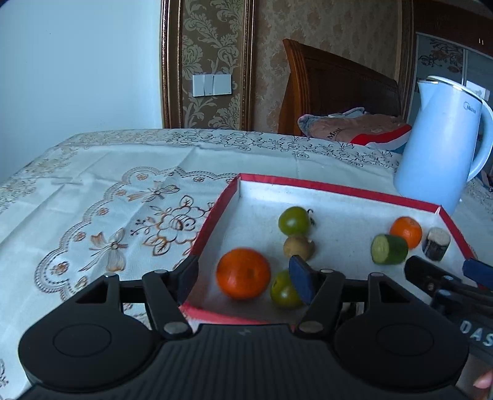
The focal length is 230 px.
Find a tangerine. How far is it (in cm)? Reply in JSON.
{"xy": [243, 271], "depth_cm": 17.1}
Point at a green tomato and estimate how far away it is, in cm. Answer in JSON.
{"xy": [285, 296], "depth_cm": 16.7}
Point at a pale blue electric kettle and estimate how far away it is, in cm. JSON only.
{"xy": [437, 164], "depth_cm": 28.3}
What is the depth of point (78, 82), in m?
0.617
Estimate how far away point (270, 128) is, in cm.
121.9
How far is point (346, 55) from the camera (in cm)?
130.3
